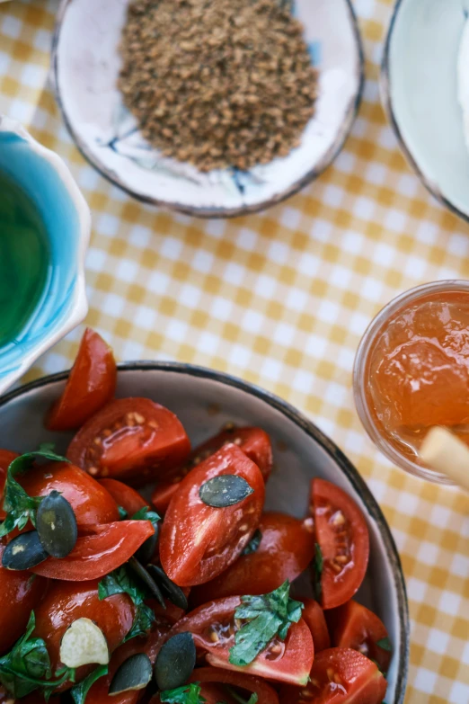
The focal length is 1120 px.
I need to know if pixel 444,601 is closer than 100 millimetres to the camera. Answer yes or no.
no

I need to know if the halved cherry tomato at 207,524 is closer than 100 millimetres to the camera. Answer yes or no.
no

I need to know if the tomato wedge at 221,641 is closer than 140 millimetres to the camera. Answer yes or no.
no

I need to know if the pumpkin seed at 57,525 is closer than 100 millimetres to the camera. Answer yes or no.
no

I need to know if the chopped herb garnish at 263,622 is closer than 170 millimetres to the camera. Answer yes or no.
no

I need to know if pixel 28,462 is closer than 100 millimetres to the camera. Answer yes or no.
no

